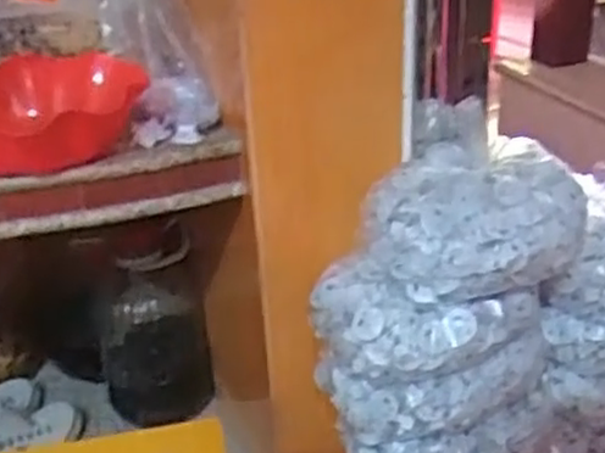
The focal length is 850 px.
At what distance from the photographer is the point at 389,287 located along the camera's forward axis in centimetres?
81.8

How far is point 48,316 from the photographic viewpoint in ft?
4.421

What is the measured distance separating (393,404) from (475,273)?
0.165m

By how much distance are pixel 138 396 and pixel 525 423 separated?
59.9 centimetres

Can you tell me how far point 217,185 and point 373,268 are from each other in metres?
0.187

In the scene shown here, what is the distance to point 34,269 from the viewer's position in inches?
50.01

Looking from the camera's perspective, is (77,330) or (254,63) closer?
(254,63)

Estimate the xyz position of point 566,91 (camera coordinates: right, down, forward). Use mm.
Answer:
(691, -351, 2217)

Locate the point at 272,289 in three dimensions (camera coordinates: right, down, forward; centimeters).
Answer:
(-3.9, 8.4, 112.5)

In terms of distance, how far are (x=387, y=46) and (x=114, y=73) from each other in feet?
1.104

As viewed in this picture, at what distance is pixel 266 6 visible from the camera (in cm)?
88.2

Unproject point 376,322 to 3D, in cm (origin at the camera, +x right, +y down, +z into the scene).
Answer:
(7.0, 9.1, 80.0)

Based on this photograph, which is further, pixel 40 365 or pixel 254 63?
pixel 40 365

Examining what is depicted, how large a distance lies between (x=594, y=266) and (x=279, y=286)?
1.394 feet

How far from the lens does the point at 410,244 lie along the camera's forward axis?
790mm

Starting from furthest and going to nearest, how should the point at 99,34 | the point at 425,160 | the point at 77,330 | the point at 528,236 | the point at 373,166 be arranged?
the point at 77,330, the point at 373,166, the point at 99,34, the point at 425,160, the point at 528,236

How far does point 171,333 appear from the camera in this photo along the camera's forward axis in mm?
1318

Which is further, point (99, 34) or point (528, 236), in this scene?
point (99, 34)

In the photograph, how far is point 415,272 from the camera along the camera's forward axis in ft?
2.598

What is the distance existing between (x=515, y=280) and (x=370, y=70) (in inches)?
15.90

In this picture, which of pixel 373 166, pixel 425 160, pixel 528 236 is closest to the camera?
pixel 528 236

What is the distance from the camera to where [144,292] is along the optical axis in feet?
4.313

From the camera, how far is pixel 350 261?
0.867 meters
